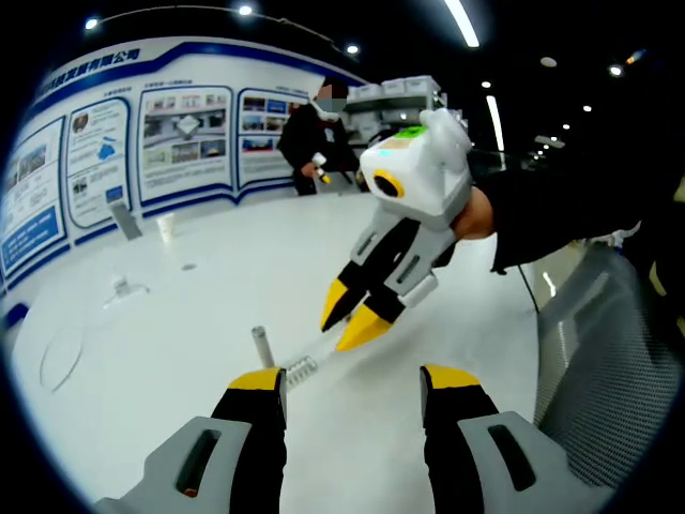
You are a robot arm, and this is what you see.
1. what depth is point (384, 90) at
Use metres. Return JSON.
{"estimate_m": 2.044}
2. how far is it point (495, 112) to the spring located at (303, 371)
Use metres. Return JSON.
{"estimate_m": 5.023}
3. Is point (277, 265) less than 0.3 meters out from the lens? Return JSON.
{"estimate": false}
